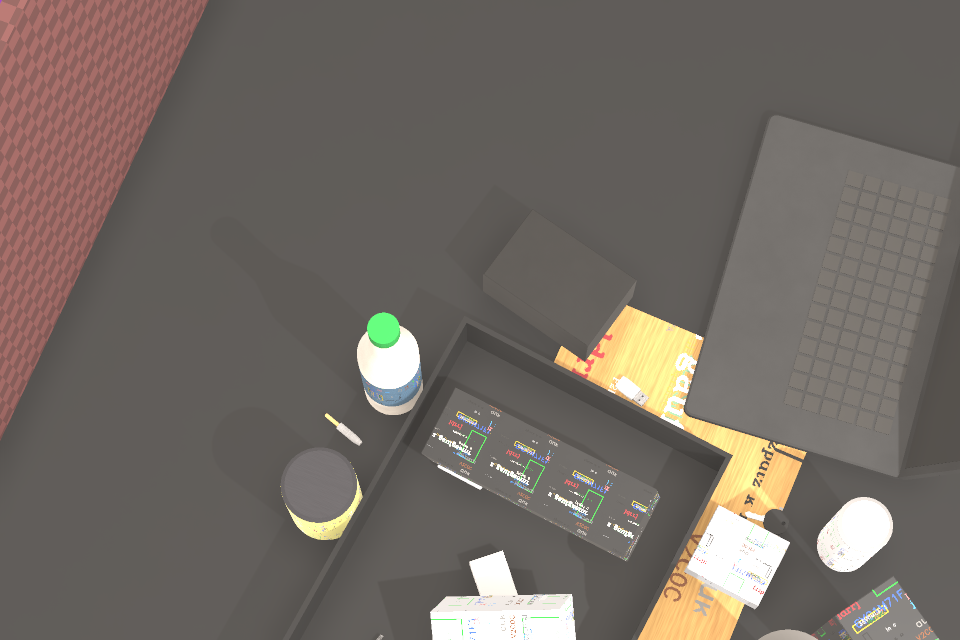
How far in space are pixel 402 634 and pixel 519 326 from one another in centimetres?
34.0

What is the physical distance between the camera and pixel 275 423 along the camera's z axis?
2.160 m

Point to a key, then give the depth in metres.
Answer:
(772, 520), 2.127 metres

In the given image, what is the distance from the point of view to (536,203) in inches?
87.49

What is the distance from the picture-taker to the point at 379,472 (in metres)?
2.068

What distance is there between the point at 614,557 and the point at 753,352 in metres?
0.256

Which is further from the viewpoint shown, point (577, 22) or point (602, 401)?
point (577, 22)

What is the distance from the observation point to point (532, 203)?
87.49 inches

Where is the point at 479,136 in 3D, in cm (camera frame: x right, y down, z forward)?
(-0.1, -19.5, 224.2)

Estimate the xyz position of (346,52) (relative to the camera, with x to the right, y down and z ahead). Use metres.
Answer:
(-0.144, -0.288, 2.268)

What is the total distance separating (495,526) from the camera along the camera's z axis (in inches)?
83.73

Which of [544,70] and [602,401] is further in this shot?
[544,70]

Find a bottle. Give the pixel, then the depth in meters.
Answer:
[389, 365], 2.004 meters

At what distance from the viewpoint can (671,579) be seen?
83.28 inches

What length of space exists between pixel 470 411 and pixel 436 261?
21.4cm

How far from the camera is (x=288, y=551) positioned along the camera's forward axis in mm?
2125

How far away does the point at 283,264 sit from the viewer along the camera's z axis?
86.82 inches

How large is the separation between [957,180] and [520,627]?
2.204 feet
